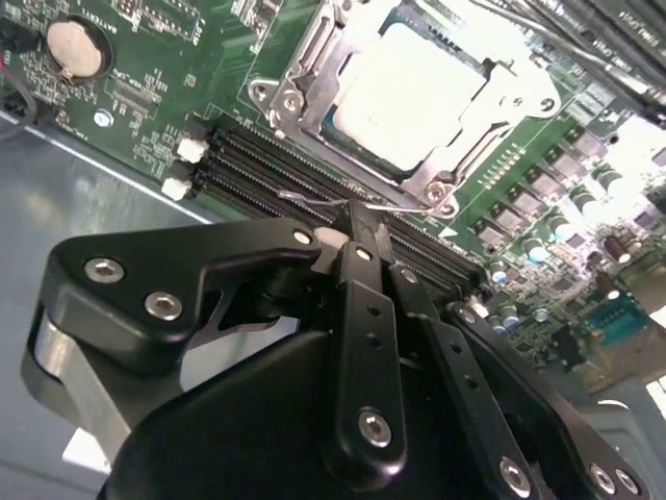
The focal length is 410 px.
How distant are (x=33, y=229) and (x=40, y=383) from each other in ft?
0.507

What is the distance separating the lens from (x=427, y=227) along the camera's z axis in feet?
0.637

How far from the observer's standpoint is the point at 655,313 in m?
0.174

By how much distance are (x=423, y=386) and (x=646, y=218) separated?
0.157 metres

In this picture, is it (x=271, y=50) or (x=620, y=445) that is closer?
(x=271, y=50)

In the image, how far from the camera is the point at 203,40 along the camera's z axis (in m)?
0.153

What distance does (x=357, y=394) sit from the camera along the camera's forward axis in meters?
0.067

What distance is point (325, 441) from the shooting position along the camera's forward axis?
0.062 metres

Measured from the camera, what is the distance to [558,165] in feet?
0.534

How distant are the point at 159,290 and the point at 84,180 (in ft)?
0.427

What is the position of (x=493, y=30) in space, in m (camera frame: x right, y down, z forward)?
(0.056, -0.075, 0.141)

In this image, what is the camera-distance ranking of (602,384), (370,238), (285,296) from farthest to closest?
(602,384) > (370,238) > (285,296)

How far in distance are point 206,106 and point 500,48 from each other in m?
0.114

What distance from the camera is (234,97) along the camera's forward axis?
165mm

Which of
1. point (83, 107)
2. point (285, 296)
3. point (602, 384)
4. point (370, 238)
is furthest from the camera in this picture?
point (602, 384)

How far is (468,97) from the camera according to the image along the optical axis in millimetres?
150

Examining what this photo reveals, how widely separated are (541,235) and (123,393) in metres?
0.184

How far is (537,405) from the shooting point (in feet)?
0.307

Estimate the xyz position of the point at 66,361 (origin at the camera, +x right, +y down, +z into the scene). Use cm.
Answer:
(-4.5, 2.0, 7.0)

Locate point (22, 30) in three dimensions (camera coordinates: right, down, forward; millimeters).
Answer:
(-118, -83, 155)

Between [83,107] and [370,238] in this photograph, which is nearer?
[370,238]

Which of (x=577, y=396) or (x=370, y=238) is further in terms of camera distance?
(x=577, y=396)
